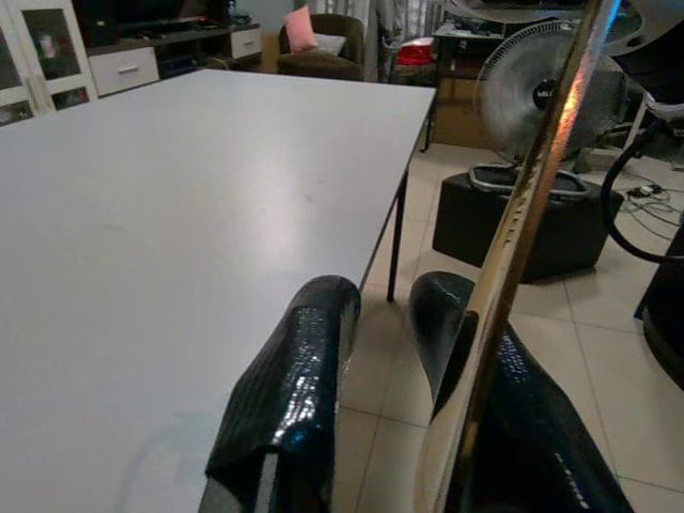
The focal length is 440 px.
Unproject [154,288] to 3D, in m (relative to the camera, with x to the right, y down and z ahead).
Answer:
(-0.168, 0.027, 0.380)

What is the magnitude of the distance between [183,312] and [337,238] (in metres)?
0.181

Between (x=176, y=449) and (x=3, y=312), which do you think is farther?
(x=3, y=312)

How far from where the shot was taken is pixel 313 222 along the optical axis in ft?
1.623

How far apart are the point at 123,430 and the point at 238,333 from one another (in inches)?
4.02

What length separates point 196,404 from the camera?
0.930ft

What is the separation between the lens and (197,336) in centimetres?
33.4

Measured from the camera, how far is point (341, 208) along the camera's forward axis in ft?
1.726

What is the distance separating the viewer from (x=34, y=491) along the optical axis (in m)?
0.232

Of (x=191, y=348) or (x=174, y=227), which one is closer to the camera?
(x=191, y=348)

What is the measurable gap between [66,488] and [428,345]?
24.7cm

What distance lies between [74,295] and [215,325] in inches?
5.12

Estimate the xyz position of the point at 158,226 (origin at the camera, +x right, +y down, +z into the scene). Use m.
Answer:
(-0.203, -0.034, 0.471)

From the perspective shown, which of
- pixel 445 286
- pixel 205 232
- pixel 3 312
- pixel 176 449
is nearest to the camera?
pixel 445 286

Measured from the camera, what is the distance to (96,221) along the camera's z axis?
1.548 ft

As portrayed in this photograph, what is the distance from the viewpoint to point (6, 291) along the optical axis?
0.367 metres

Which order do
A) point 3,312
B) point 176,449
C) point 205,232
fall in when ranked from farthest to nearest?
point 205,232 > point 3,312 > point 176,449

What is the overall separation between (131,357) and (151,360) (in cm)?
1.5

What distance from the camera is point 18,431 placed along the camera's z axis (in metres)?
0.259

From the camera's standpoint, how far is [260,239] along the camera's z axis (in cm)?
45.7

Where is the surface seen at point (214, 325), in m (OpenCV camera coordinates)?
(-0.104, 0.055, 0.346)

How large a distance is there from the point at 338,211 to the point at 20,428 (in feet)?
1.176

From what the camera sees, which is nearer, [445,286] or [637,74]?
[445,286]
